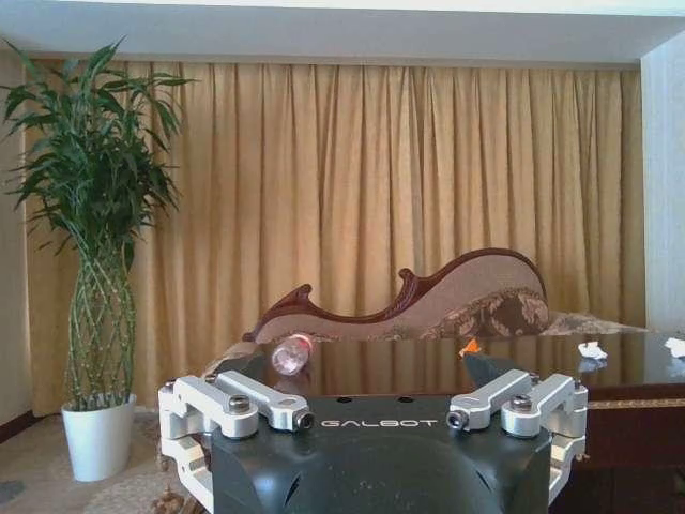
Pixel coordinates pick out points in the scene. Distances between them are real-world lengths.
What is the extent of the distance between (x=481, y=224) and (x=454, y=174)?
40.1cm

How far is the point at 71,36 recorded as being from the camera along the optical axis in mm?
2342

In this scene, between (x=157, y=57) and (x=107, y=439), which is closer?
(x=107, y=439)

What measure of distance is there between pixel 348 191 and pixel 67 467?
2.231 metres

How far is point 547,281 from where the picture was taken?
300.2 cm

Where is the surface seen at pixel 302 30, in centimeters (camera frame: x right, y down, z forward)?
(-23.0, -127.4, 230.1)

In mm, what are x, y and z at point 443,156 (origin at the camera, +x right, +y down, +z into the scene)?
(690, -735, 2928)

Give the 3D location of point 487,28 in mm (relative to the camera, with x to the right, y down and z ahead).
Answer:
(783, -1282, 2290)

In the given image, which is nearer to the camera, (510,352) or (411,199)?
(510,352)

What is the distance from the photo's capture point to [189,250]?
2794 millimetres

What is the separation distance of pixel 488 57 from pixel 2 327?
3.432 m

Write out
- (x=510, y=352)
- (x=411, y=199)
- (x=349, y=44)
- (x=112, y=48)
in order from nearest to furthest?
(x=510, y=352), (x=112, y=48), (x=349, y=44), (x=411, y=199)

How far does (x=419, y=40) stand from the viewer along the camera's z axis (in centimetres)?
244.0

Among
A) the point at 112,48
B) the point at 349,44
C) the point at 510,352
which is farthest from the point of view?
the point at 349,44

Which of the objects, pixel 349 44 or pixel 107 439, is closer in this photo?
pixel 107 439

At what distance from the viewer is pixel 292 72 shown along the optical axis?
2.845 metres

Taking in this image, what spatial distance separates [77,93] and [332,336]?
67.42 inches

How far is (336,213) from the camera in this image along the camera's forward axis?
9.504 feet

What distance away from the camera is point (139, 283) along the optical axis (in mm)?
2744

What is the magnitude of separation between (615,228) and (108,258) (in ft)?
10.725

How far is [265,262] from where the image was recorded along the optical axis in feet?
9.329

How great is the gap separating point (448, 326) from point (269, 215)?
1.410 meters

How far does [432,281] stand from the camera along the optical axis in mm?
2393
